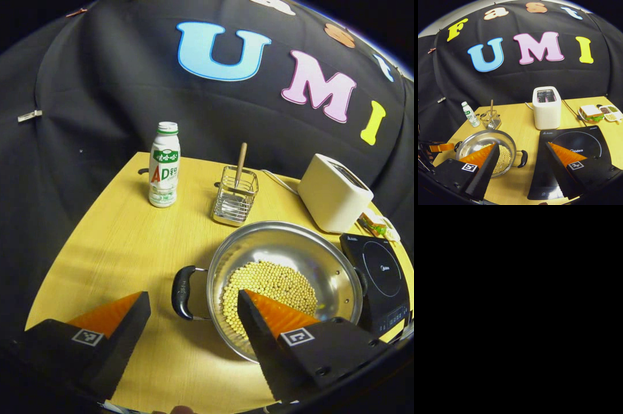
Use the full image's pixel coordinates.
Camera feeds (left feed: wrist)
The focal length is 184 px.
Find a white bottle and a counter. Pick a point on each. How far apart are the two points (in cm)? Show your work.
White bottle: pixel (163, 166), depth ≈ 34.3 cm
Counter: pixel (125, 241), depth ≈ 31.4 cm
Difference across the image ≈ 17.4 cm
Depth difference = 34.3 - 31.4 = 2.9 cm
Straight-line distance = sqrt(difference across the image^2 + depth difference^2) = sqrt(17.4^2 + 2.9^2) = 17.6 cm
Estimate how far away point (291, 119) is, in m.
0.569
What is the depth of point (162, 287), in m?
0.256
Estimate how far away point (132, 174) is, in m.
0.507
